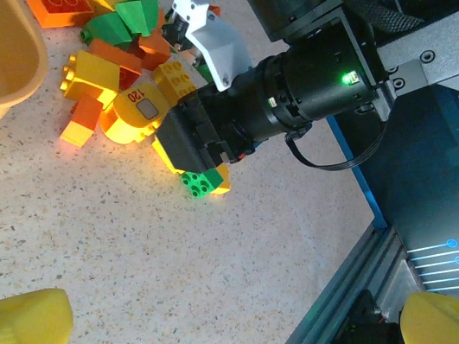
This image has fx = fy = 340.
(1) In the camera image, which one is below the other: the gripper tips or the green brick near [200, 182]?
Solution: the gripper tips
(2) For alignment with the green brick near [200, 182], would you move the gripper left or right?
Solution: left
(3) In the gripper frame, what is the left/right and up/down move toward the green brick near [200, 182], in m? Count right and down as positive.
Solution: (-0.036, 0.084)
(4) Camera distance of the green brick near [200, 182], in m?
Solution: 0.348
